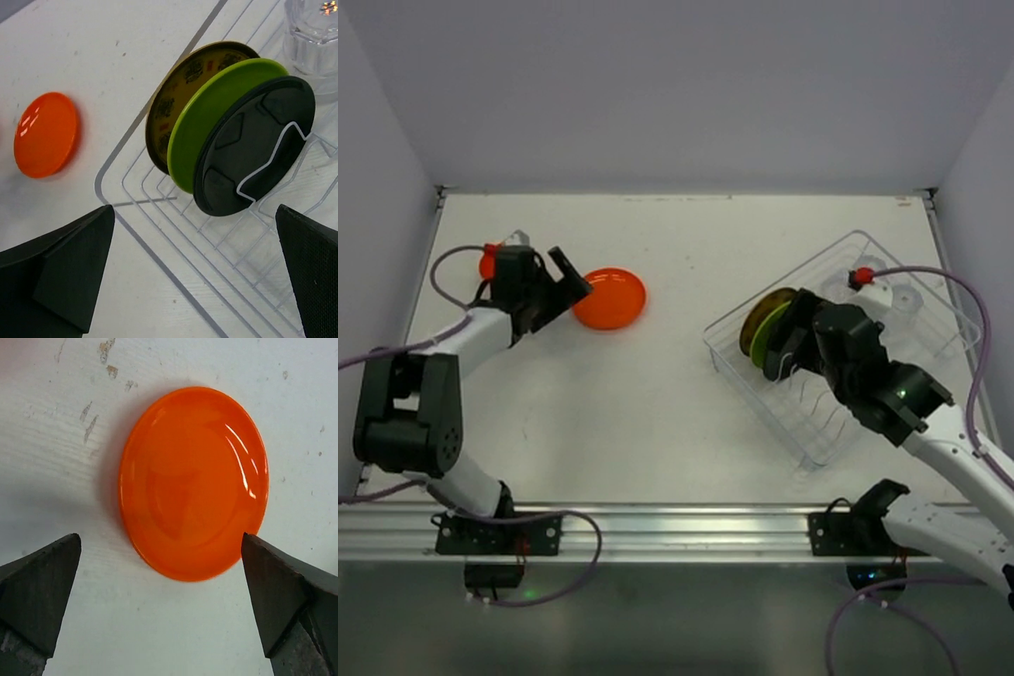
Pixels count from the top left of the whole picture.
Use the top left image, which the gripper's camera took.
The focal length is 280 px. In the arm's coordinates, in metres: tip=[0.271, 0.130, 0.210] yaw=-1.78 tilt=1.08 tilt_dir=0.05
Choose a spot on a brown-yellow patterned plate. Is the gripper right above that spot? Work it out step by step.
Brown-yellow patterned plate: at (169, 105)
Spot straight below the gripper: (266, 210)
Gap right in the image ≈ -0.063 m
Gap up in the image ≈ 0.096 m
Image right, in the arm's axes = (cos(yaw), sin(yaw)) = (cos(-1.78), sin(-1.78)) = (-0.208, -0.978)
Image up, in the arm's axes = (-sin(yaw), cos(yaw)) = (0.978, -0.208)
Move = gap right * image right + gap up * image up = -0.063 * (-0.208, -0.978) + 0.096 * (0.978, -0.208) = (0.107, 0.042) m
New position = tip + move = (0.271, 0.130) + (0.107, 0.042) = (0.378, 0.172) m
Length of the move = sqrt(0.107^2 + 0.042^2) = 0.115 m
Lined up (within 0.02 m)? 0.115 >= 0.02, so no
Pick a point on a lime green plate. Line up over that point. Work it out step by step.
Lime green plate: at (204, 112)
Spot straight below the gripper: (266, 210)
Gap right in the image ≈ -0.020 m
Gap up in the image ≈ 0.076 m
Image right, in the arm's axes = (cos(yaw), sin(yaw)) = (cos(-1.78), sin(-1.78)) = (-0.208, -0.978)
Image up, in the arm's axes = (-sin(yaw), cos(yaw)) = (0.978, -0.208)
Move = gap right * image right + gap up * image up = -0.020 * (-0.208, -0.978) + 0.076 * (0.978, -0.208) = (0.078, 0.004) m
New position = tip + move = (0.271, 0.130) + (0.078, 0.004) = (0.349, 0.134) m
Length of the move = sqrt(0.078^2 + 0.004^2) = 0.078 m
Lined up before the move (within 0.02 m)? 0.078 >= 0.02, so no
